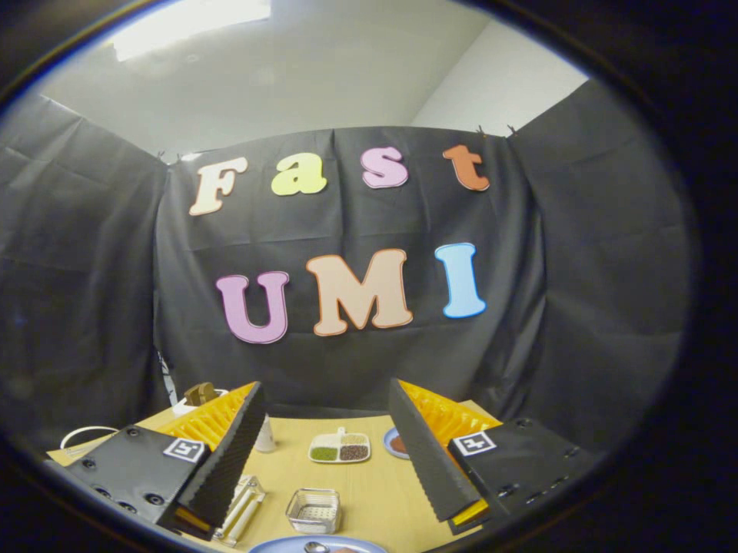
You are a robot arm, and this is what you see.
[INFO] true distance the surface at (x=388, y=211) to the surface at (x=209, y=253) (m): 0.719
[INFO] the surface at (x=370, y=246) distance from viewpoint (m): 0.875
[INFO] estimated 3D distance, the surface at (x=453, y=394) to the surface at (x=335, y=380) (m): 0.425
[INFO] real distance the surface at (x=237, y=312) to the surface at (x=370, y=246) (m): 0.553
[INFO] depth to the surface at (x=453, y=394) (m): 0.766
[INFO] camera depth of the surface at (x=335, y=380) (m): 0.795
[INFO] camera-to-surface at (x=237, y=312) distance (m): 0.813
